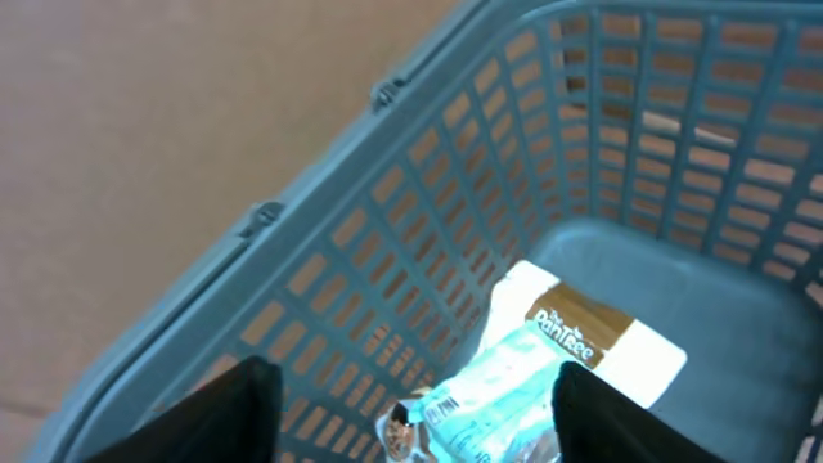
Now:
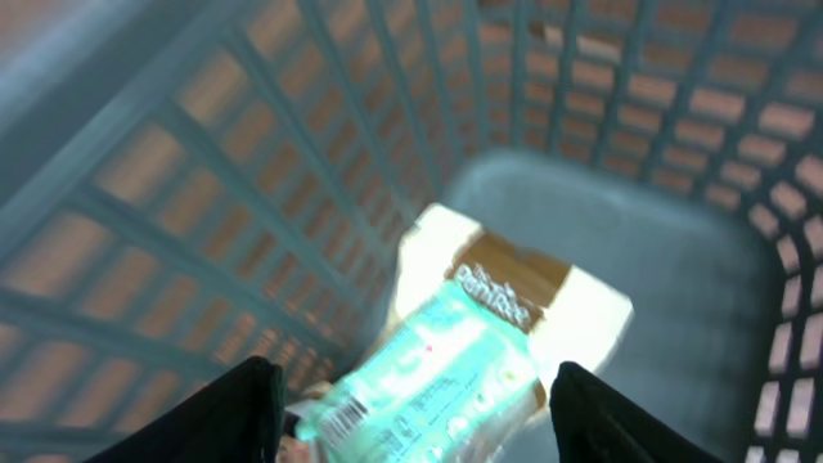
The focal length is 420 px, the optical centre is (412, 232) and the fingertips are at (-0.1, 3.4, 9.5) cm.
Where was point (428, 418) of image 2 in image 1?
[505, 415]
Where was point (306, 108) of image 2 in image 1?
[437, 193]
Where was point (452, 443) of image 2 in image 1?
[520, 435]
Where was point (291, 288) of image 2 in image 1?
[413, 312]
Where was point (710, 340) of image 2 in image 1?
[762, 395]
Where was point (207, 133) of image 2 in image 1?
[380, 209]
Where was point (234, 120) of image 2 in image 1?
[394, 200]
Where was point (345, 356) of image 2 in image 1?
[444, 369]
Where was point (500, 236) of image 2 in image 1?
[575, 290]
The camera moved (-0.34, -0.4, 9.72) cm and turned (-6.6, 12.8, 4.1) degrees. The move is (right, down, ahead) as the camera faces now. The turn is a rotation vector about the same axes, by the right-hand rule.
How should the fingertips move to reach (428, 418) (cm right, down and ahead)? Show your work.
In image 1: (505, 415)
Lens distortion: small
With the camera's turn undone = (505, 415) rotated by (6.6, -12.8, -4.1) degrees = (418, 353)
Shift in y = 353 - 418 = -65 px
Pixels from centre = 353 - 232 = 121 px
Depth = (focal length * move down - pixels from centre * move ahead) / shift = (420 * (-0.4) - 121 * 9.72) / (-65) = (-168 - 1176.12) / (-65) = -1344.12 / (-65) = 20.7 cm
Right of the camera = (x - centre x) * depth / focal length = (428 - 412) * 20.7 / 420 = 0.8 cm
Down from the camera = (y - centre y) * depth / focal length = (418 - 232) * 20.7 / 420 = 9.2 cm
Offset = (right, down, depth) - fingertips = (0.8, 9.2, 20.7) - (-0.1, 3.4, 9.5) = (0.9, 5.8, 11.2) cm
Between the fingers? no
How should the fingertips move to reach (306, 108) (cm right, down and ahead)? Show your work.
In image 1: (437, 193)
Lens distortion: small
With the camera's turn undone = (437, 193) rotated by (6.6, -12.8, -4.1) degrees = (337, 144)
Shift in y = 144 - 108 = 36 px
Pixels from centre = 144 - 232 = -88 px
Depth = (focal length * move down - pixels from centre * move ahead) / shift = (420 * (-0.4) - (-88) * 9.72) / 36 = (-168 - (-855.36)) / 36 = 687.36 / 36 = 19.1 cm
Right of the camera = (x - centre x) * depth / focal length = (306 - 412) * 19.1 / 420 = -4.8 cm
Down from the camera = (y - centre y) * depth / focal length = (108 - 232) * 19.1 / 420 = -5.6 cm
Offset = (right, down, depth) - fingertips = (-4.8, -5.6, 19.1) - (-0.1, 3.4, 9.5) = (-4.7, -9.0, 9.6) cm
Between the fingers? no
